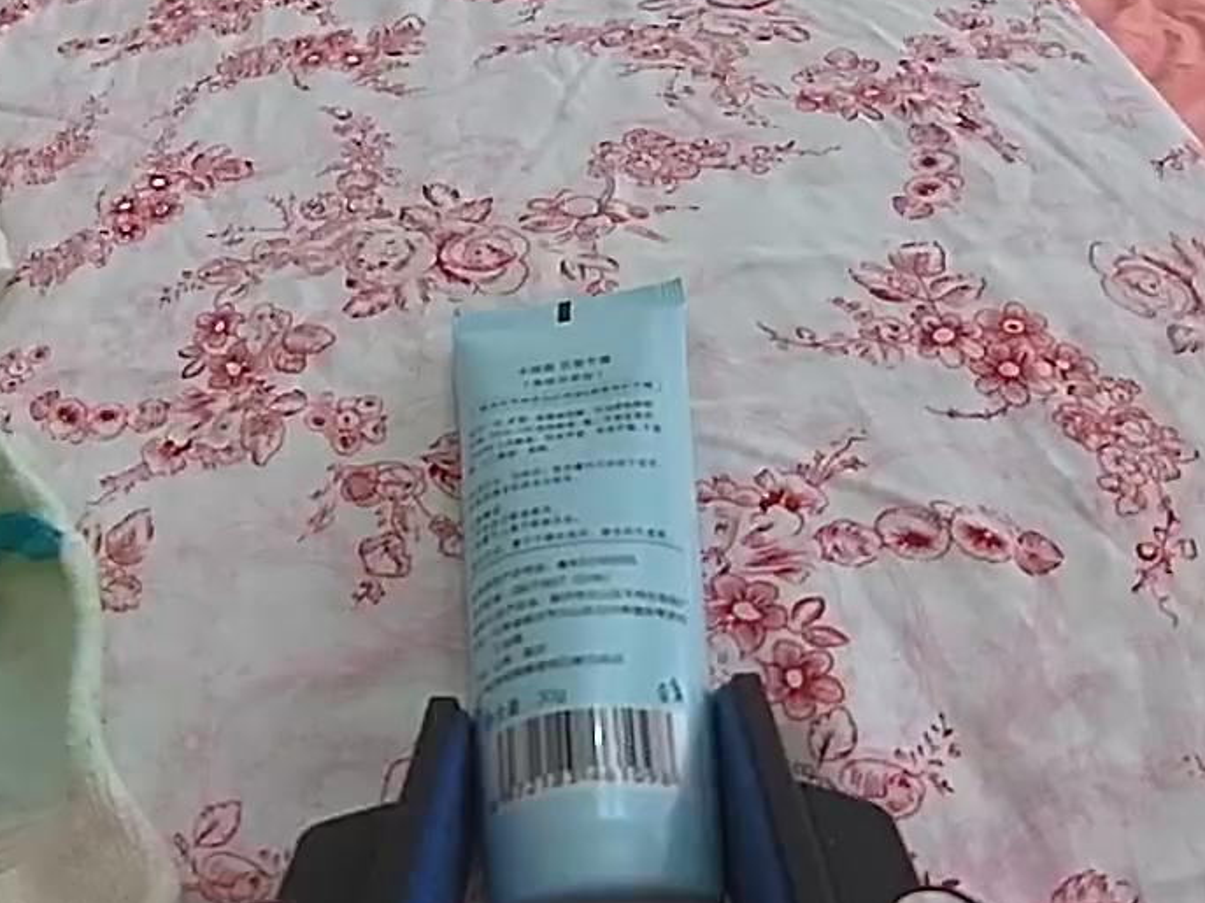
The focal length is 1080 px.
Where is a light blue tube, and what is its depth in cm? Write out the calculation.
Location: (588, 593)
Endpoints: (468, 677), (706, 662)
Span in the image = √((706 - 468)² + (677 - 662)²) = 238 px
True span ≈ 2.7 cm
Depth = focal length · true span / span in the image = 1080 · 2.7 / 238 = 12.3 cm
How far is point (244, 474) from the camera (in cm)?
16.5
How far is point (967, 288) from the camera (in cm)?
17.2
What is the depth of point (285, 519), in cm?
15.7
